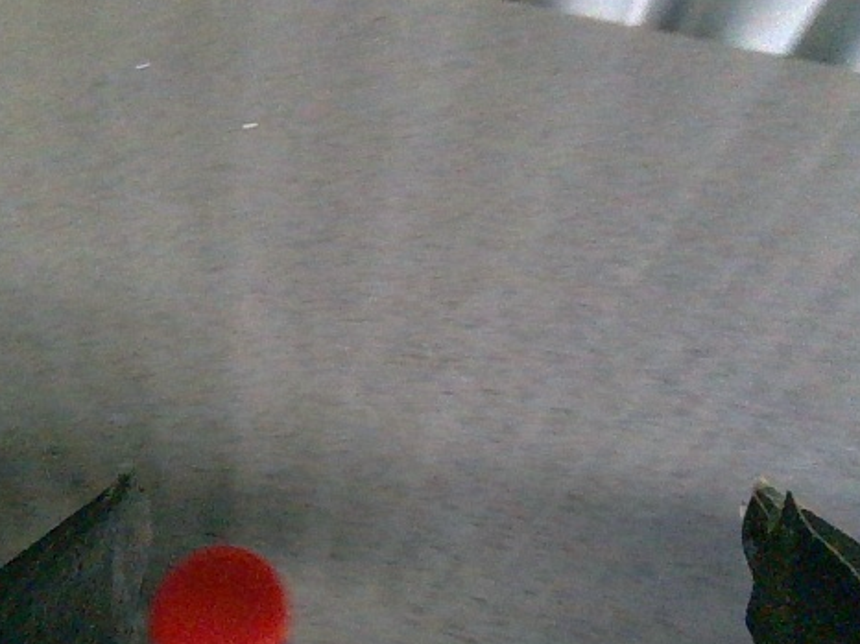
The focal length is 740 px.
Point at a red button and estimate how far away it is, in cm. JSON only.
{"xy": [216, 615], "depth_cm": 19.5}
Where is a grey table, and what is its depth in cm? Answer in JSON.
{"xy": [432, 268], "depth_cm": 38.3}
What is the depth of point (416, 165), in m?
0.43
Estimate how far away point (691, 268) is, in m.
0.41
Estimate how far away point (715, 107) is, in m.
0.52
